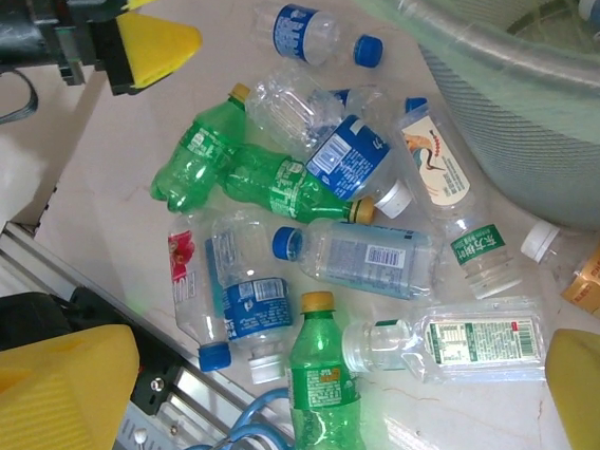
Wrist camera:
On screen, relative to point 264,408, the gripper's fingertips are higher.
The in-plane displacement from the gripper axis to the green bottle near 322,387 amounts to 0.014 m to the left and 0.209 m down.
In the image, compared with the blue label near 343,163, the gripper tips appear lower.
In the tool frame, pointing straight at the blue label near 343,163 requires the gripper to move down.
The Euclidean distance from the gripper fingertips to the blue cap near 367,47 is 0.369 m.
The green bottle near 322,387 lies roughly 0.262 m from the fingertips.
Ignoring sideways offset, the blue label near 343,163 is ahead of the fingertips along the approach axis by 0.242 m.
